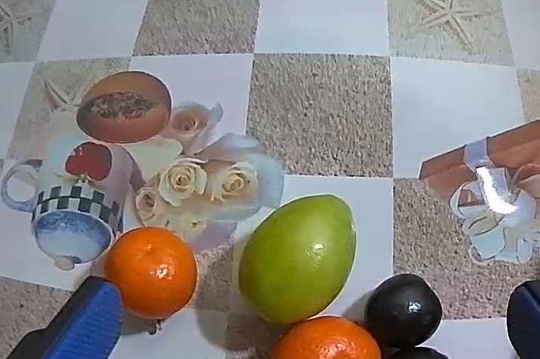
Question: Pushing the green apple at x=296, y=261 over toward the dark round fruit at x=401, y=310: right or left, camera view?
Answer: right

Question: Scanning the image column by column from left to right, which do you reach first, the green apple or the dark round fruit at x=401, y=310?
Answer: the green apple

